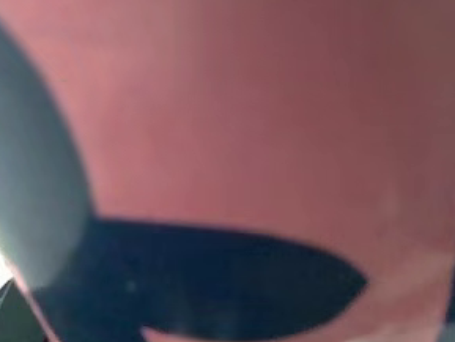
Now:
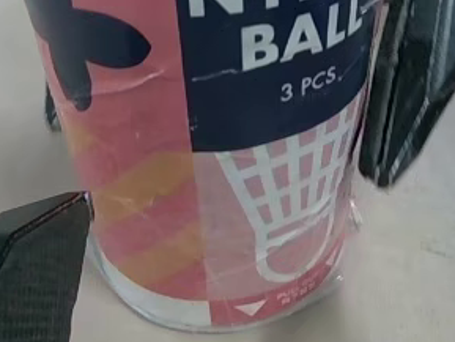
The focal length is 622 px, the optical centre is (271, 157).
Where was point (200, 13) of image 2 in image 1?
moved
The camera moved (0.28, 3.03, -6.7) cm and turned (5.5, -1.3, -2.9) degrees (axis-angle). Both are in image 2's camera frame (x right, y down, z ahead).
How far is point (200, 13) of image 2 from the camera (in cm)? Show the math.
In image 1: it moved, so can't triangulate
Depth by eye ≈ 8.2 cm
